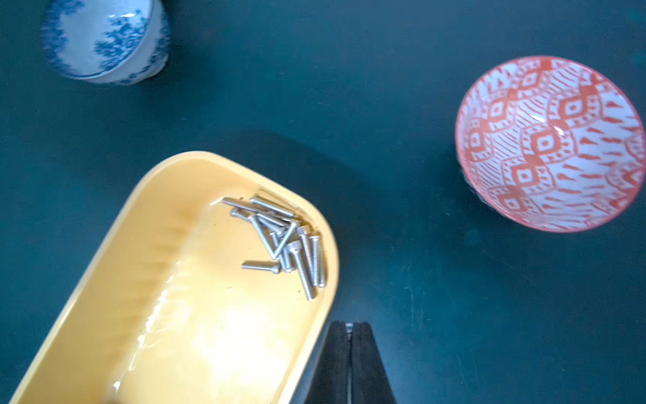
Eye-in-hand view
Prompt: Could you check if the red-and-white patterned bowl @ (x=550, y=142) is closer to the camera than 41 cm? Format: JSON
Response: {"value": true}

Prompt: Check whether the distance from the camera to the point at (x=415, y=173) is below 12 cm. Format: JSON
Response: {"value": false}

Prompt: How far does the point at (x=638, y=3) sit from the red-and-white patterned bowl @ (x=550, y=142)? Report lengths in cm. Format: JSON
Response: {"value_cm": 18.6}

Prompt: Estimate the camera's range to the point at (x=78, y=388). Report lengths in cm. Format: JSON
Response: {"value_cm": 22.1}

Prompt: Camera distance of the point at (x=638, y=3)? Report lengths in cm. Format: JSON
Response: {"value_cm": 22.3}

